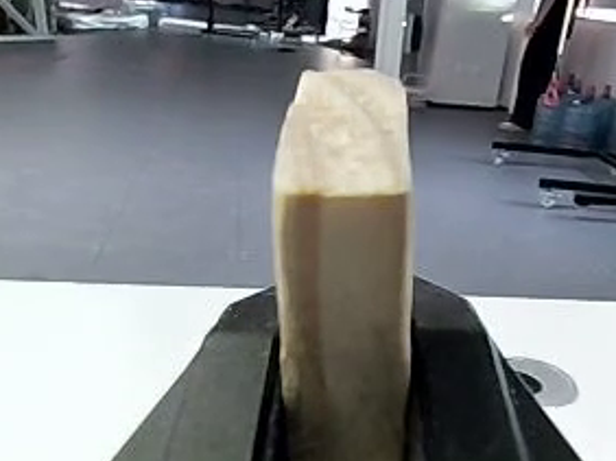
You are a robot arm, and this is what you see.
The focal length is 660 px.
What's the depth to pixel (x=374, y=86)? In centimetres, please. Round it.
7 centimeters
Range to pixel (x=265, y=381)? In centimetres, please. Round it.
7 centimeters
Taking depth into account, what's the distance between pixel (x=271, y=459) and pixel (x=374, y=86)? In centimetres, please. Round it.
4 centimeters
